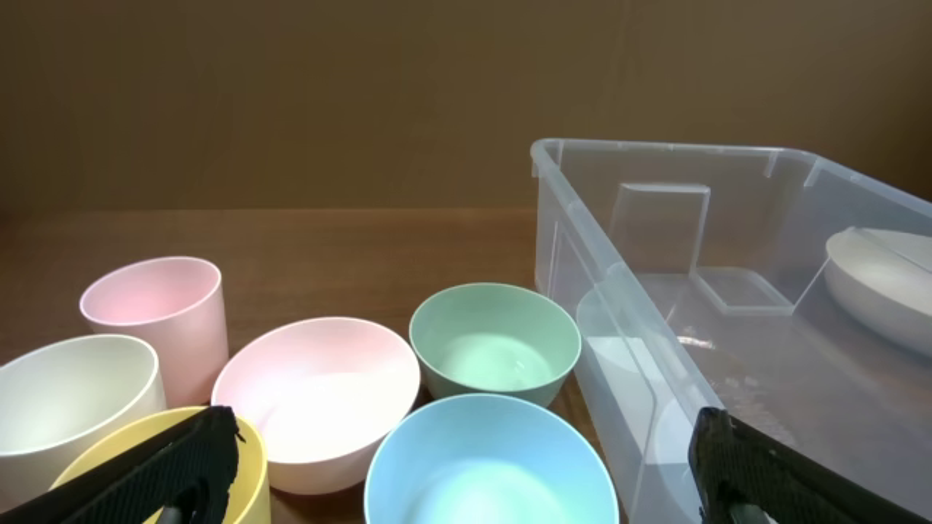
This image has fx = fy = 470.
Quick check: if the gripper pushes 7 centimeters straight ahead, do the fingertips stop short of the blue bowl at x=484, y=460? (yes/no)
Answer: Yes.
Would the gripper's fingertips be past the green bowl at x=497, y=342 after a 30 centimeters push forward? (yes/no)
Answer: Yes.
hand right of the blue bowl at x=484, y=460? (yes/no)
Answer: No.
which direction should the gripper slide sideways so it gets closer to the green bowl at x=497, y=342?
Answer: right
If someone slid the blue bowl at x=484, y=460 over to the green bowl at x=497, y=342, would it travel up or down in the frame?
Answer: up
